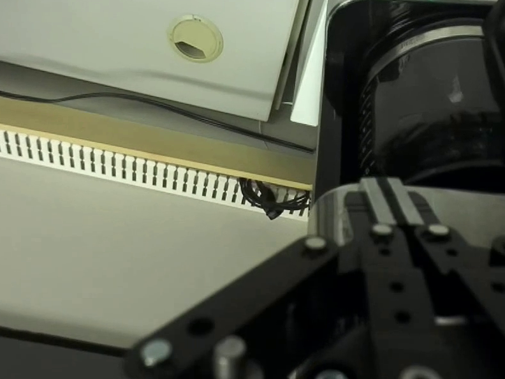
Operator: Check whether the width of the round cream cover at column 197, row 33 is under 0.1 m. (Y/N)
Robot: Y.
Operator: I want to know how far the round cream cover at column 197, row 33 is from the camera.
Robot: 61.7 cm.
